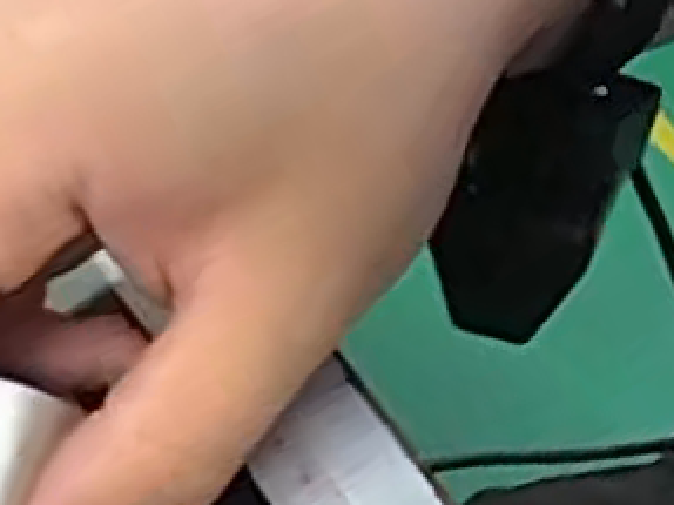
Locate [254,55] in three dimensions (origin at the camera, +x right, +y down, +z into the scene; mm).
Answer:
(-11, -28, 212)

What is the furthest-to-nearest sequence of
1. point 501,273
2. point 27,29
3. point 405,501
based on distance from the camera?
point 501,273 → point 405,501 → point 27,29

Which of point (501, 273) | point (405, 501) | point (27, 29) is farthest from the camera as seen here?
point (501, 273)

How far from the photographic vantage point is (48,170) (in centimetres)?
19.9

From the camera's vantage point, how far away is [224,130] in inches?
8.22

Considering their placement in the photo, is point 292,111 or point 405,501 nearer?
point 292,111

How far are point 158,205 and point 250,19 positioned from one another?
30mm

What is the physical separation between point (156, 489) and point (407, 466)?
4.4 centimetres

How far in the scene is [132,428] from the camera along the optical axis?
0.217 metres

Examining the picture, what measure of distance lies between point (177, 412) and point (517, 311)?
0.098 meters

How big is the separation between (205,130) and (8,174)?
0.027 m

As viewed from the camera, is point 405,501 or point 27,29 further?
point 405,501

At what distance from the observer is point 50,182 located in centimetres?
20.0

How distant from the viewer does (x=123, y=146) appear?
203 millimetres

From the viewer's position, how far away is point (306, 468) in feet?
0.796

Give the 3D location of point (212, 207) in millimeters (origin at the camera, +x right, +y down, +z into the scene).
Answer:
(-17, -6, 210)

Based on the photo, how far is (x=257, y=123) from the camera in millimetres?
210

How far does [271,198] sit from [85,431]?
44 millimetres

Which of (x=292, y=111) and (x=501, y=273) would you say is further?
(x=501, y=273)

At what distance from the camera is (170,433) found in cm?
21.6

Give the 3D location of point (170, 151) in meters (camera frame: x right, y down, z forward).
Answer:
(-0.023, -0.014, 0.206)

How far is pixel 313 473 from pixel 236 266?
1.80 inches

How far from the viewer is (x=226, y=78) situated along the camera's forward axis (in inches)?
8.25
